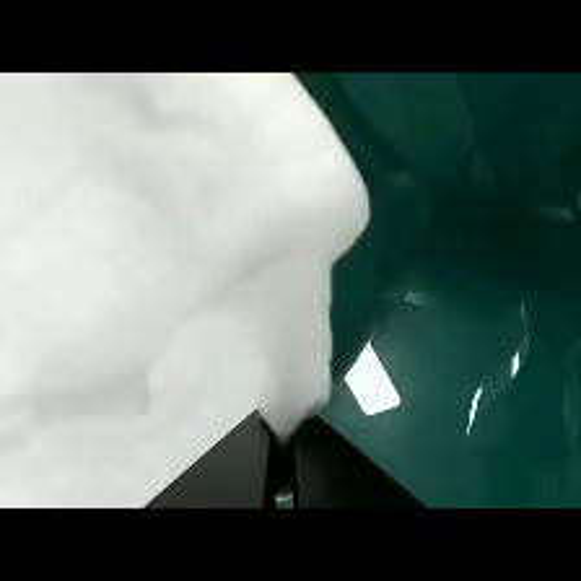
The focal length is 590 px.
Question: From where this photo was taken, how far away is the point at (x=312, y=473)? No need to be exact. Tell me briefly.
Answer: The point at (x=312, y=473) sits 5in from the camera.

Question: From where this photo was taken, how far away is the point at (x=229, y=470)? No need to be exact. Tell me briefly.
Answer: The point at (x=229, y=470) sits 5in from the camera.

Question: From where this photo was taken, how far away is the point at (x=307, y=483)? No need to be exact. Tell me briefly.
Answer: The point at (x=307, y=483) sits 4in from the camera.

